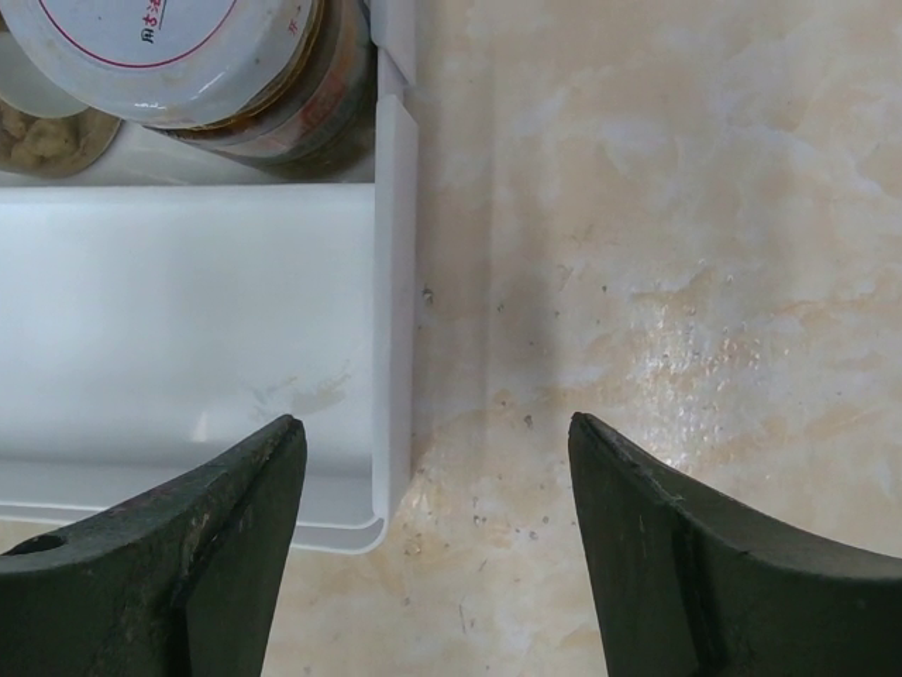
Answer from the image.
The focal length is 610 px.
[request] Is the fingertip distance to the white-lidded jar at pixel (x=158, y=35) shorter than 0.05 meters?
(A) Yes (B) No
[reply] B
